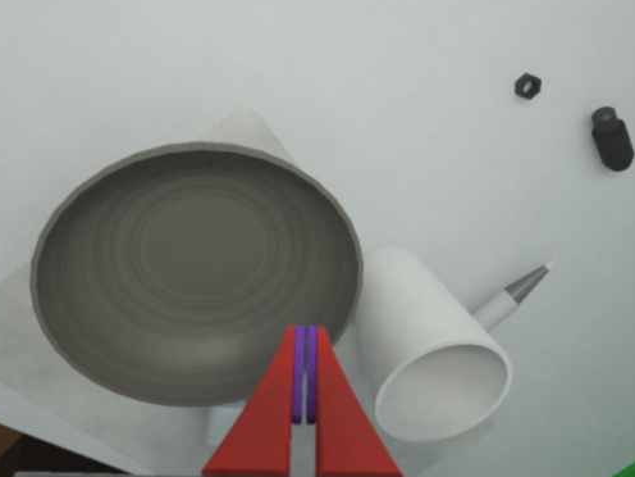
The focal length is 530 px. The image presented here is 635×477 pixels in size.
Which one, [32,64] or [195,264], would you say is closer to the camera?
[32,64]

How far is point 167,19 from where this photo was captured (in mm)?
256

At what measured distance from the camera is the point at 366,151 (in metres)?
0.315

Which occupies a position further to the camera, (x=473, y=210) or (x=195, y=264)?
(x=473, y=210)

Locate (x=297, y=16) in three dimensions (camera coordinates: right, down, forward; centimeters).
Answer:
(-1.0, -11.2, 26.7)

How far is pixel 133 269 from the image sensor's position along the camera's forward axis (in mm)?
318

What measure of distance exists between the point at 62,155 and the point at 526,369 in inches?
15.63

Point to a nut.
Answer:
[533,89]

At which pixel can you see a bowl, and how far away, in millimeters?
(192, 271), 328 millimeters

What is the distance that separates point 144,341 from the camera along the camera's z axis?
12.98 inches

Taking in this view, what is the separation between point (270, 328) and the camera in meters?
0.347

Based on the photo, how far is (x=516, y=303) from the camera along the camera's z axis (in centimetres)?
38.3

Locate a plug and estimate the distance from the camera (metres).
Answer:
(612,140), 0.325 metres

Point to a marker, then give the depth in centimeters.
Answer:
(508, 298), 38.3 centimeters

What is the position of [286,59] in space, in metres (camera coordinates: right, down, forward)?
(-0.016, -0.094, 0.277)

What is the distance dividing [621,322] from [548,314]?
77mm

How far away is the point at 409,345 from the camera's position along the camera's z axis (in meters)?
0.269

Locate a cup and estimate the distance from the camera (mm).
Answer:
(416, 327), 276 mm

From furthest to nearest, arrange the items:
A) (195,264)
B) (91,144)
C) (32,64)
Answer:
(195,264) → (91,144) → (32,64)

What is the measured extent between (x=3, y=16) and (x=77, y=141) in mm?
65

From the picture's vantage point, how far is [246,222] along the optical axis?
31.8 cm

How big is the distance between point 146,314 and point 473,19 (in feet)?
0.845
